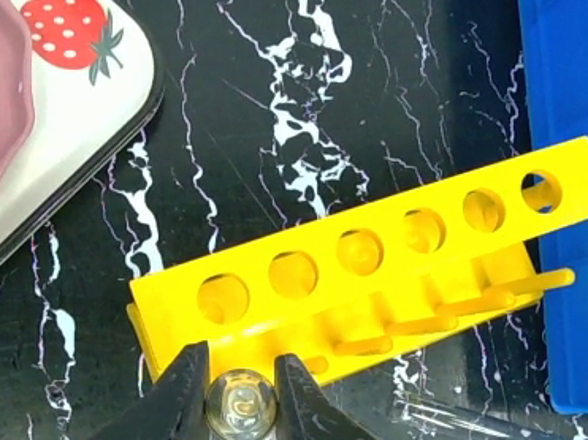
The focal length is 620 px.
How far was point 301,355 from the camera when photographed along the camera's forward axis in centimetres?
33.1

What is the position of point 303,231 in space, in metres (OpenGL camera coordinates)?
(0.004, -0.006, -0.270)

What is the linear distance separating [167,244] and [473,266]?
0.586 ft

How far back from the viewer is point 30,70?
32.4 cm

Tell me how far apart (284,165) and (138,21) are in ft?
0.378

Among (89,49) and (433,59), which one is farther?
(433,59)

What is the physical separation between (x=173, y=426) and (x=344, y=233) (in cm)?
19.4

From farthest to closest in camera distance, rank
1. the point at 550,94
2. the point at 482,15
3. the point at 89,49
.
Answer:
1. the point at 482,15
2. the point at 550,94
3. the point at 89,49

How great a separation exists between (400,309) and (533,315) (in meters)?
0.091

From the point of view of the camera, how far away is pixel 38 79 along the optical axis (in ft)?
1.139

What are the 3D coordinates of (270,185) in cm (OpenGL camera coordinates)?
(-1.4, 1.9, -36.7)

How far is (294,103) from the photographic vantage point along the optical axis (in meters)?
0.384

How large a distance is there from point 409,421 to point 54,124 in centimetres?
26.2

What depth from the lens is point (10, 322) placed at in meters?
0.316

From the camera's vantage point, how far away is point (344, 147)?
38.4 cm

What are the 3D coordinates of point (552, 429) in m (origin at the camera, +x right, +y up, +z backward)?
(0.155, -0.126, -0.369)

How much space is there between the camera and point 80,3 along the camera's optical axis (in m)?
0.359

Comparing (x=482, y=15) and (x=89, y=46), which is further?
(x=482, y=15)

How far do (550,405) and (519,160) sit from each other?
16.5 centimetres

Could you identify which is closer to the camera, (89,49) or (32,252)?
(32,252)

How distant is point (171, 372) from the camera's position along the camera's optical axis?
0.389ft

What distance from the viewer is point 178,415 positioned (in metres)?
0.095

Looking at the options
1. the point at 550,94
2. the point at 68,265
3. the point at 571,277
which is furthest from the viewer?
the point at 550,94
